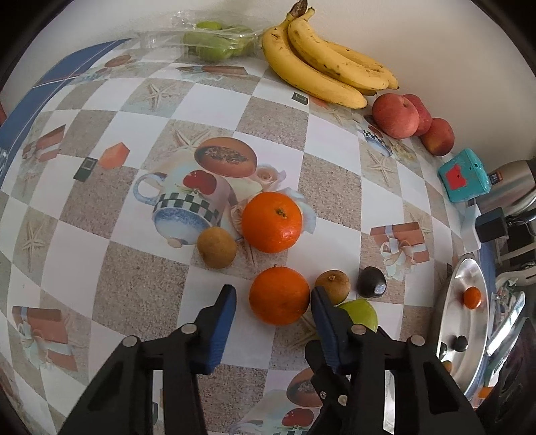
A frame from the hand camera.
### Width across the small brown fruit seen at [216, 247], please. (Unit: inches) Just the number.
0.9

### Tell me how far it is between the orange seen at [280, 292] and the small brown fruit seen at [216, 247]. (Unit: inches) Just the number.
1.8

